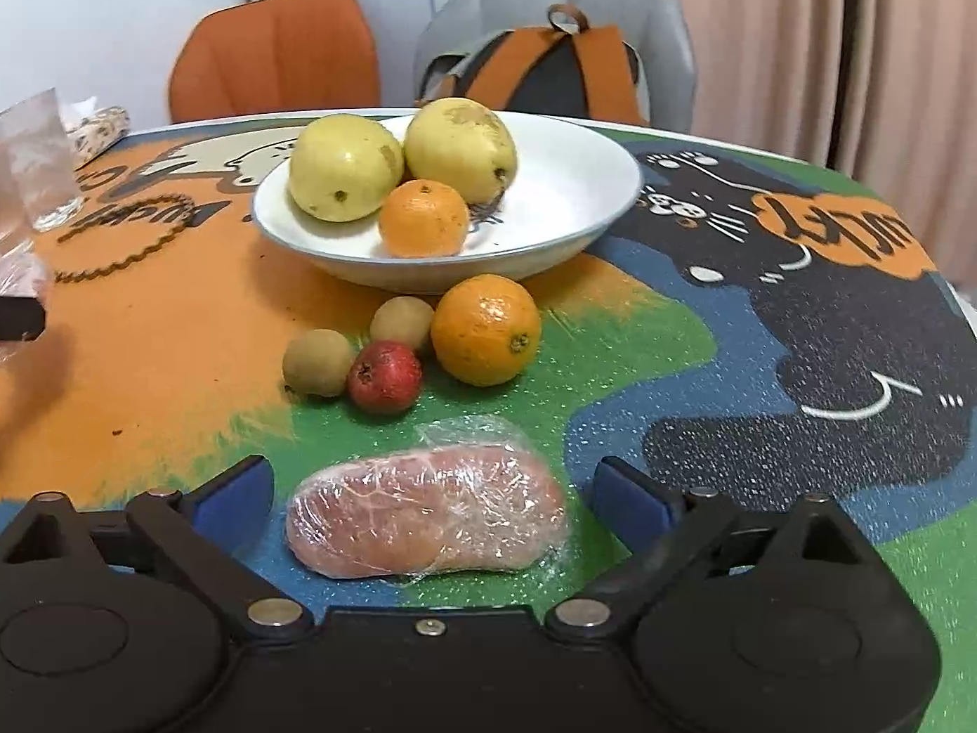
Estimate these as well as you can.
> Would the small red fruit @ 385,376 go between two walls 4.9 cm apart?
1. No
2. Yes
2.
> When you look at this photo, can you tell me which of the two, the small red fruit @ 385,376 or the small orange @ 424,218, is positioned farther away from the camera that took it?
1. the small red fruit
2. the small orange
2.
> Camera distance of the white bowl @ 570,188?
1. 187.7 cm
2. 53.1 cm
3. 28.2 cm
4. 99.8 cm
3.
